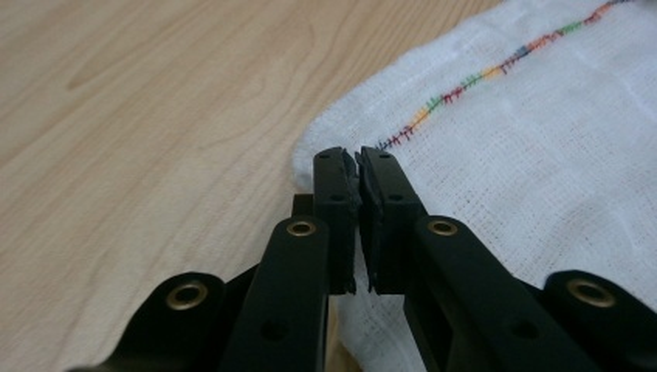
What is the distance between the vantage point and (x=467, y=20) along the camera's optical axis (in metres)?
0.157

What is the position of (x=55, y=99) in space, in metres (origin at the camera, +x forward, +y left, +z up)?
(0.130, 0.106, 0.033)

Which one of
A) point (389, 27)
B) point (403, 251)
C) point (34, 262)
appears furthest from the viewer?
point (389, 27)

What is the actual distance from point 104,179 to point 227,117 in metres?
0.048

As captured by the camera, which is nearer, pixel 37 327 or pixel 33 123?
pixel 37 327

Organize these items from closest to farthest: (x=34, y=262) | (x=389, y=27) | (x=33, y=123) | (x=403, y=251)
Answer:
(x=403, y=251) < (x=34, y=262) < (x=33, y=123) < (x=389, y=27)

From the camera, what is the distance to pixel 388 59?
5.74 inches

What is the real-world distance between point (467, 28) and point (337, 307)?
137mm

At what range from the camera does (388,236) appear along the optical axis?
8.0 cm

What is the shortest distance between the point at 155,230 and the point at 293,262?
0.067 m

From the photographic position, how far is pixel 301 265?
0.064 m

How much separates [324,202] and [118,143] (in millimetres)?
90

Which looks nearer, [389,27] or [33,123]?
[33,123]

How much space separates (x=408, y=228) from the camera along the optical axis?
8.0cm

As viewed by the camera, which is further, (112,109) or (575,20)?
(575,20)

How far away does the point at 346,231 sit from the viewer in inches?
3.22

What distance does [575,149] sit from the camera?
0.390 ft

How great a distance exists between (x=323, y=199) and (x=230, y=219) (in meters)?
0.045

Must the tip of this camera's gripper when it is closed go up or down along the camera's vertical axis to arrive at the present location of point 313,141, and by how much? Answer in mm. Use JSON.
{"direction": "up", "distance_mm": 21}

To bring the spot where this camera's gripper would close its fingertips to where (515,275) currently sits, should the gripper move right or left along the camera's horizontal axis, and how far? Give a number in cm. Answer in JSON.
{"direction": "right", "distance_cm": 4.3}

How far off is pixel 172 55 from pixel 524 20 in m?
0.162

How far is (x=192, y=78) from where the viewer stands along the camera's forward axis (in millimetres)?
137

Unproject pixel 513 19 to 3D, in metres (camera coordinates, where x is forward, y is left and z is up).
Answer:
(0.158, -0.089, 0.079)

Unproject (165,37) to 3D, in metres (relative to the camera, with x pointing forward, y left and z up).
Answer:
(0.146, 0.071, 0.065)

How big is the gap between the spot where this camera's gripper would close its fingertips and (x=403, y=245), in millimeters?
34

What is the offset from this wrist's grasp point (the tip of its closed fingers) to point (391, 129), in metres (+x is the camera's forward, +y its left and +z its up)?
(0.004, -0.012, 0.026)

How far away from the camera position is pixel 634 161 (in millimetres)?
117
